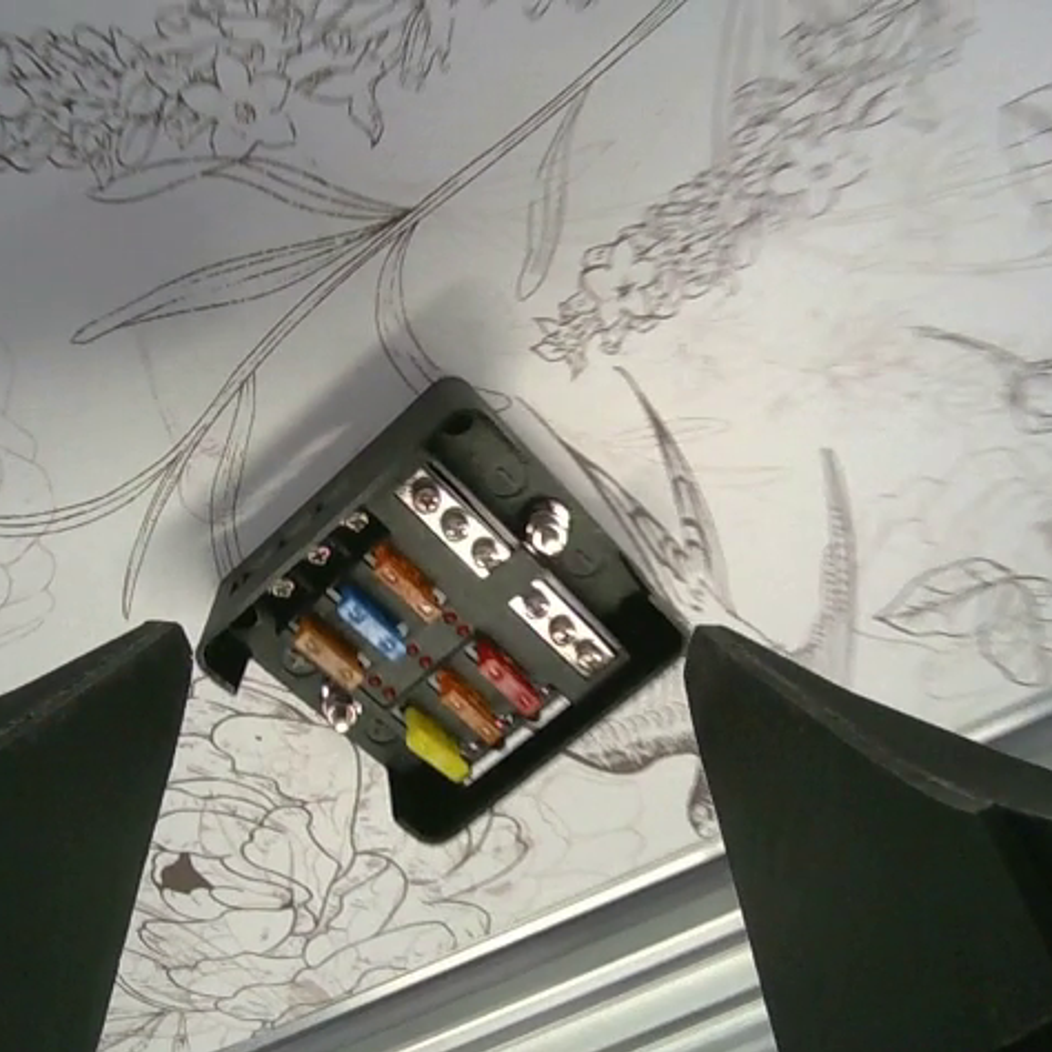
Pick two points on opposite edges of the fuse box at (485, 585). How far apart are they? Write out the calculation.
Physical span ≈ 8.1 cm
Edge pixels: (334, 727), (576, 501)
Span in pixels = √((576 − 334)² + (727 − 501)²) = 331 px
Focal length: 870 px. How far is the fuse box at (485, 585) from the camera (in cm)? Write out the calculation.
Depth = focal length × physical span / span in pixels = 870 × 8.1 / 331 = 21.3 cm
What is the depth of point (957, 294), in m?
0.22
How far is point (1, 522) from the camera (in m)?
0.22
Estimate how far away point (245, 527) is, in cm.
22.2
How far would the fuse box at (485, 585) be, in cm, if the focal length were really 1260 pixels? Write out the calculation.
Depth = focal length × physical span / span in pixels = 1260 × 8.1 / 331 = 30.8 cm
